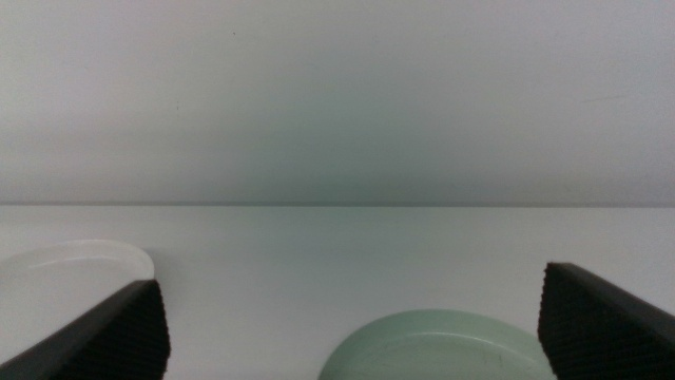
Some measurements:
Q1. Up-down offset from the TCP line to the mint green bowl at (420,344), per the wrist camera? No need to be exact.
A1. 183 millimetres down

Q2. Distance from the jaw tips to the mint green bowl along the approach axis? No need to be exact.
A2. 229 millimetres

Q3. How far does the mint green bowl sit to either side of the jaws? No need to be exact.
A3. 63 millimetres right

